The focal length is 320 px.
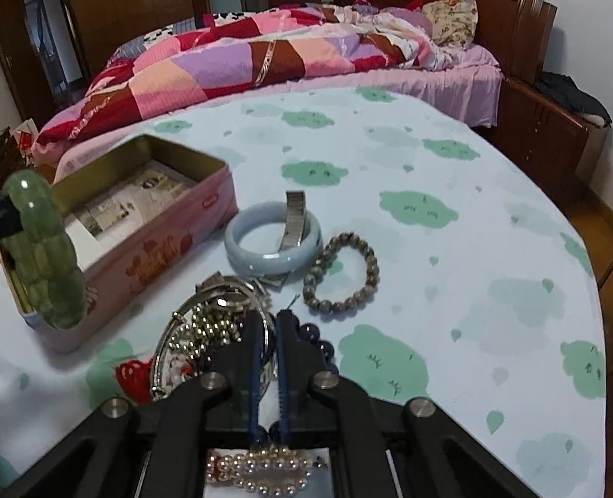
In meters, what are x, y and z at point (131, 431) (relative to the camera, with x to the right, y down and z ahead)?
(-0.040, 0.045, 0.057)

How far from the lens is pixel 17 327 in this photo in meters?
0.17

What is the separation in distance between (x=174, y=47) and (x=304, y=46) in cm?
49.6

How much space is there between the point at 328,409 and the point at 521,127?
1.63 metres

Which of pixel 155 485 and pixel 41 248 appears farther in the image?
pixel 41 248

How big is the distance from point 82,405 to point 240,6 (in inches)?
171.25

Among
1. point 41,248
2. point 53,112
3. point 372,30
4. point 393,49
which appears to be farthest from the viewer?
point 53,112

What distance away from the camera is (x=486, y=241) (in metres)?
0.23

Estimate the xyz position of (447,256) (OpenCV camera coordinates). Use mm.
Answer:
(109, 6, 224)

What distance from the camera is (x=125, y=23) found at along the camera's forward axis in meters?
2.12

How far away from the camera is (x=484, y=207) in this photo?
0.845ft

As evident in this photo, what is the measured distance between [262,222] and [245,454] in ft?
0.59

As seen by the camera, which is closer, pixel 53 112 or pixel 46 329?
pixel 46 329

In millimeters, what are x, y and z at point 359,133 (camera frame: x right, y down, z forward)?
(65, -135, 351)

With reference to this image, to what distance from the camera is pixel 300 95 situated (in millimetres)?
434

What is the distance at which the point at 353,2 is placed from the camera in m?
2.01

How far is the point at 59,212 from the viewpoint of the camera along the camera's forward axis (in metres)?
0.10

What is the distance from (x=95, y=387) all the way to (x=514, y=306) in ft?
0.94

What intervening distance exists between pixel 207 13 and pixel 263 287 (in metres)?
3.21

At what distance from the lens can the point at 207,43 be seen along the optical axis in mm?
964

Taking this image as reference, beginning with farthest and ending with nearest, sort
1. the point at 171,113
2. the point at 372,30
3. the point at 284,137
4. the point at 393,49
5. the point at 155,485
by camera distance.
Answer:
the point at 372,30 → the point at 393,49 → the point at 171,113 → the point at 284,137 → the point at 155,485

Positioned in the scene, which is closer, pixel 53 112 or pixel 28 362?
pixel 28 362

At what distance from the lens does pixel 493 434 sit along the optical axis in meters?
0.13
